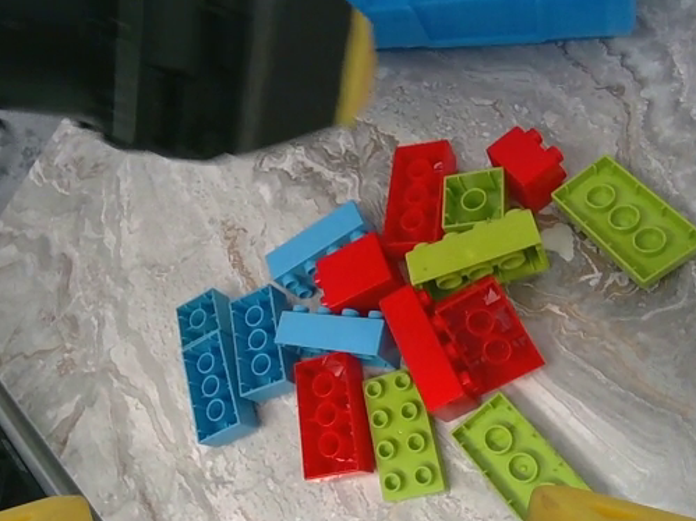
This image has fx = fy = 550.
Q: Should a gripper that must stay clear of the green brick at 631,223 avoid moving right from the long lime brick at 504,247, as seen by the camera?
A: yes
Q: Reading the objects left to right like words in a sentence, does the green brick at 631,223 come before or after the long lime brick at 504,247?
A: after
